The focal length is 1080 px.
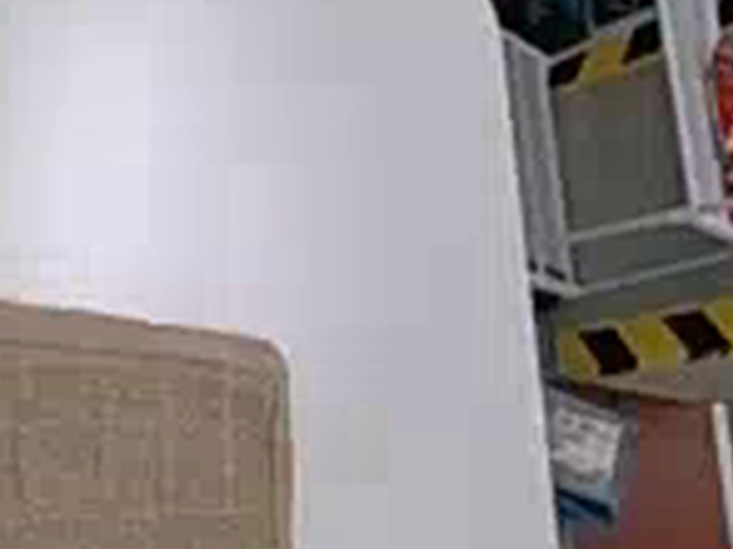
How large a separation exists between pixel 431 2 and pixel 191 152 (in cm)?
22.2

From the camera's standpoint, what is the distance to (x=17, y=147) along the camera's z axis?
36.5 centimetres

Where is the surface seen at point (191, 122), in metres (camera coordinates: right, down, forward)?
(-0.072, -0.062, 0.434)

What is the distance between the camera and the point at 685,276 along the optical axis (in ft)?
7.158

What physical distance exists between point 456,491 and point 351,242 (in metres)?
0.129

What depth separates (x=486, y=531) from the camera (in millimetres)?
529

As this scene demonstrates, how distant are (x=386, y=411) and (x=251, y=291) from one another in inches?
3.64

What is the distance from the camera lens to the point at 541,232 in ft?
7.473

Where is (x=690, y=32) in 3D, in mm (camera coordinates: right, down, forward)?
(578, -438, 2026)

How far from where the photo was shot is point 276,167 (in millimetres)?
469

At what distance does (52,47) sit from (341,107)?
0.164 metres

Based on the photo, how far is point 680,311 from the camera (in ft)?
7.163

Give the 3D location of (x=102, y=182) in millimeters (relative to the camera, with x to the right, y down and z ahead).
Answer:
(-98, -34, 392)

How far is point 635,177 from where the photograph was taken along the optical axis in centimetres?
228.9

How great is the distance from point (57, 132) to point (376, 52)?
0.212m

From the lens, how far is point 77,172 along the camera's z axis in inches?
15.08

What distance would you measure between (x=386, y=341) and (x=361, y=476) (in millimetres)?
66

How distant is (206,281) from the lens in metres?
0.420
